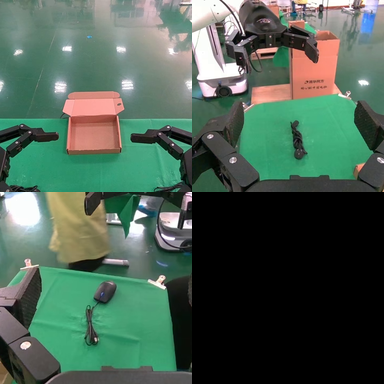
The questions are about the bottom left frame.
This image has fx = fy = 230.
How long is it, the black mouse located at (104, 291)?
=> I'd say 8.8 cm.
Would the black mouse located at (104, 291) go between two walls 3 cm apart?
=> no
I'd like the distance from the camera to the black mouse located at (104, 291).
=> It's 79.2 cm away.
